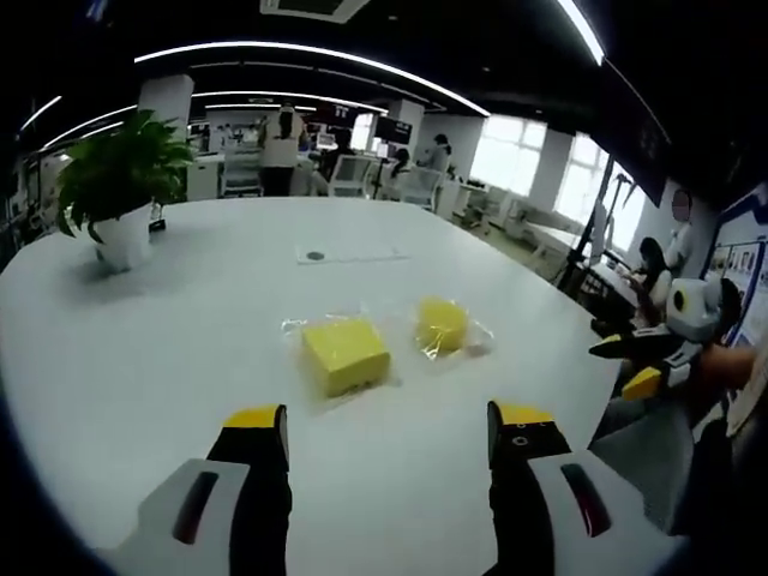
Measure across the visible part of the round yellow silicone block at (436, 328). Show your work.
Actual size ≈ 7.6 cm
Edge pixels: (417, 326), (466, 332)
Size in pixels = sqrt((466 - 417)^2 + (332 - 326)^2) = 49 px
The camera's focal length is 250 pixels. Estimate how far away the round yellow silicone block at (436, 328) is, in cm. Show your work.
Depth = focal length * actual size / size in pixels = 250 * 7.6 / 49 = 38.8 cm
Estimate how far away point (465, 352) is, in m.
0.376
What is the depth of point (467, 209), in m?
4.585
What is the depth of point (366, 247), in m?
0.644
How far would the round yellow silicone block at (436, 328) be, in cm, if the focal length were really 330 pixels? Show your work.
Depth = focal length * actual size / size in pixels = 330 * 7.6 / 49 = 51.2 cm
